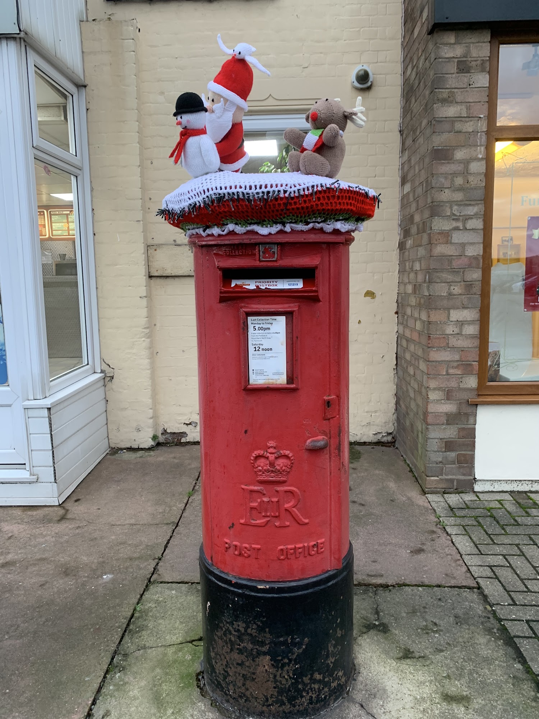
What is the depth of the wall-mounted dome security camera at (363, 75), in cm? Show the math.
Opposite edges: (362, 64), (362, 89)
Actual size ≈ 22.4 cm
Size in the image = 89 - 64 = 25 px
Focal length ≈ 530 px
Depth = focal length * actual size / size in the image = 530 * 22.4 / 25 = 474.9 cm
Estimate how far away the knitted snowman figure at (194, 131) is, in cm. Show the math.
Opposite edges: (180, 95), (201, 175)
Actual size ≈ 32.0 cm
Size in the image = sqrt((201 - 180)^2 + (175 - 95)^2) = 83 px
Depth = focal length * actual size / size in the image = 530 * 32.0 / 83 = 204.3 cm
